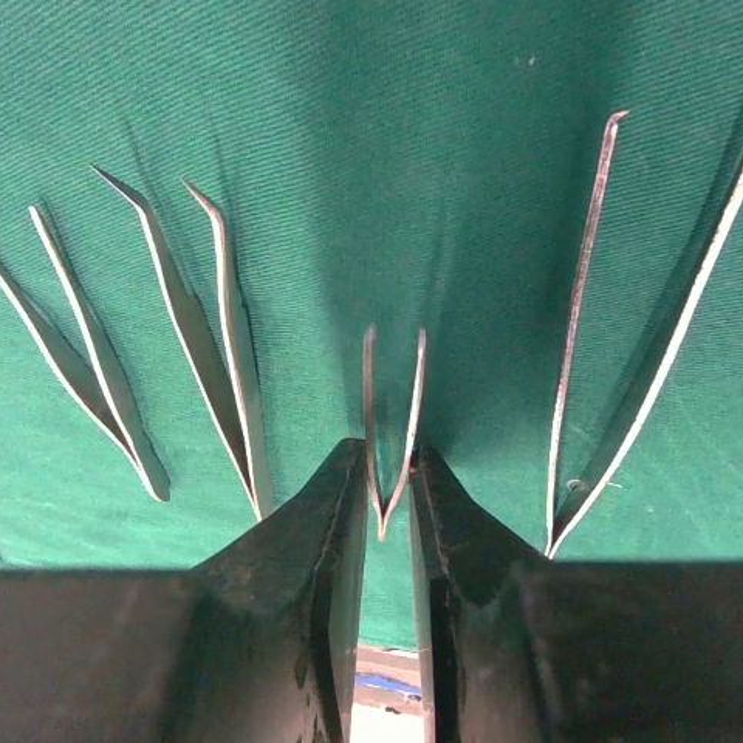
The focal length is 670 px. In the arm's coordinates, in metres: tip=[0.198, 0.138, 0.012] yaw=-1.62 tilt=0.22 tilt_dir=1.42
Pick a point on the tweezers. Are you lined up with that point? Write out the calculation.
Tweezers: at (564, 510)
Spot straight below the gripper: (390, 444)
Error right in the image ≈ 0.042 m
Error up in the image ≈ -0.013 m
Image right, in the arm's axes = (cos(yaw), sin(yaw)) = (cos(-1.62), sin(-1.62)) = (-0.049, -0.999)
Image up, in the arm's axes = (-sin(yaw), cos(yaw)) = (0.999, -0.049)
Move = error right × image right + error up × image up = 0.042 × (-0.049, -0.999) + (-0.013) × (0.999, -0.049) = (-0.015, -0.041) m
Goal = tip + move = (0.198, 0.138) + (-0.015, -0.041) = (0.183, 0.097) m
Length of the move = √((-0.015)² + (-0.041)²) = 0.044 m
Lined up (within 0.02 m)? 0.044 ≥ 0.02, so no
